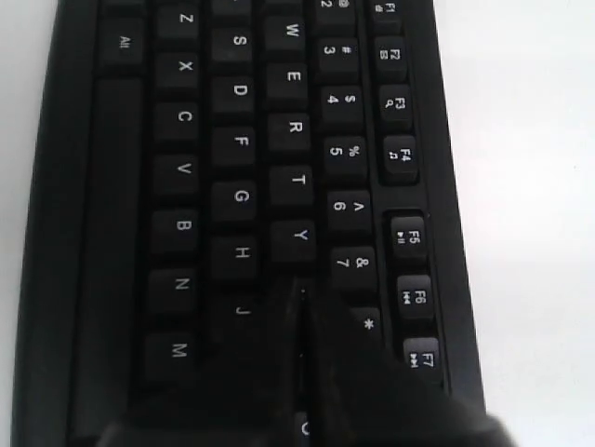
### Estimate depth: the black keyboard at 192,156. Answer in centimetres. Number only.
15.4

